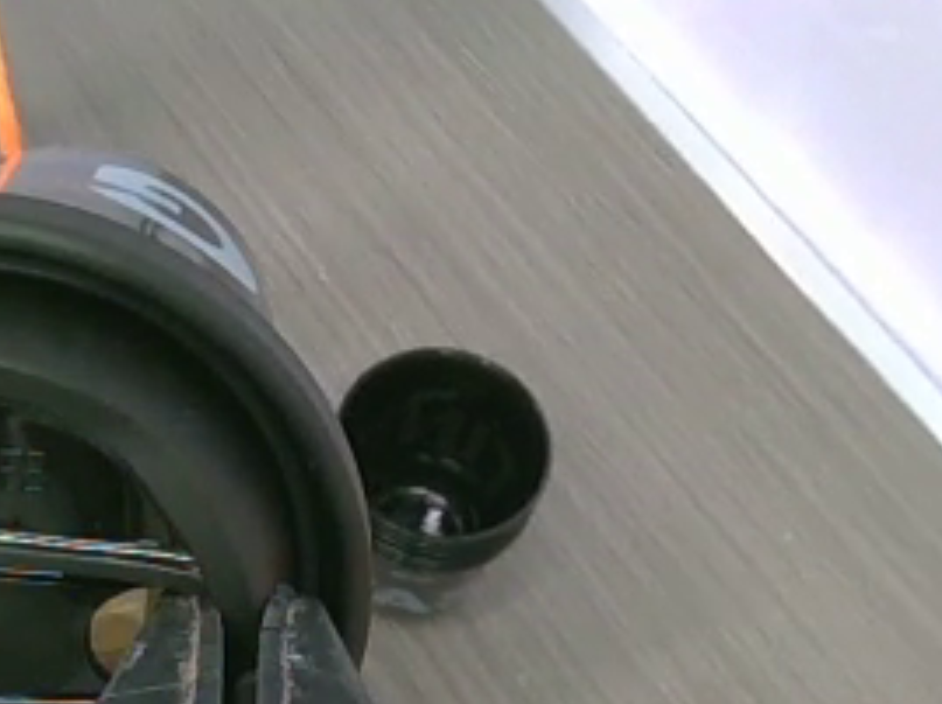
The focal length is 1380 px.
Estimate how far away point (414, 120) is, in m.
0.80
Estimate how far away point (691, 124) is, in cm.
80.8
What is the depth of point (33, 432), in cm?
13.8
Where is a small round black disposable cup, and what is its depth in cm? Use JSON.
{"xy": [449, 432], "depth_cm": 61.1}
